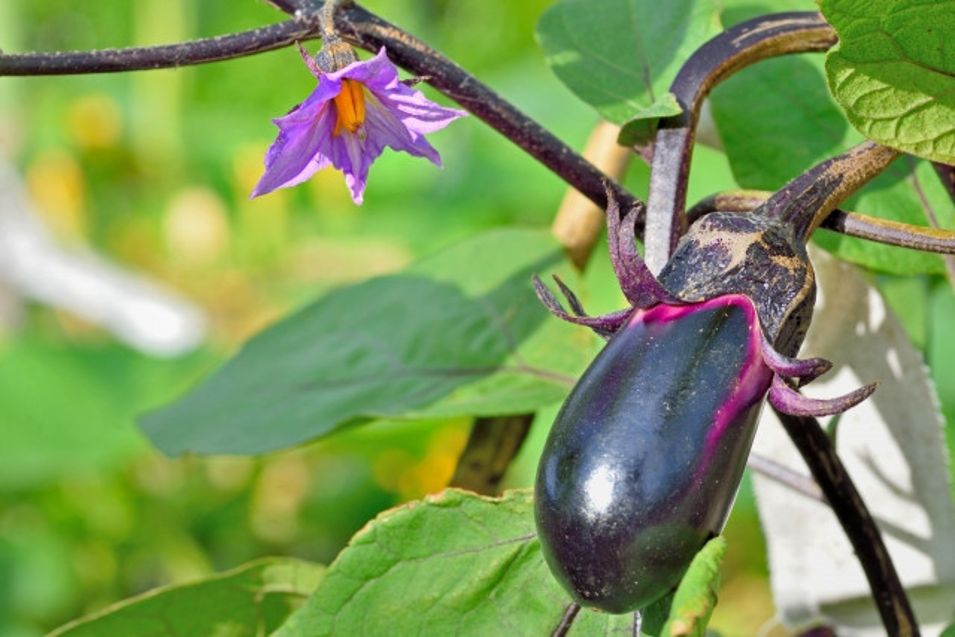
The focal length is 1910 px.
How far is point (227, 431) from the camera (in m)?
0.68
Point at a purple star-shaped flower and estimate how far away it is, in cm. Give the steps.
Pixel: (351, 126)
Edge pixels: (266, 160), (463, 111)
Apparent size = √((463 − 266)² + (160 − 111)²) = 203 px
Physical size ≈ 5.1 cm
Depth = focal length × physical size ÷ apparent size = 1910 × 5.1 ÷ 203 = 48.0 cm
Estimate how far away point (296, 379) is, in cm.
68.7
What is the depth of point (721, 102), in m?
0.56
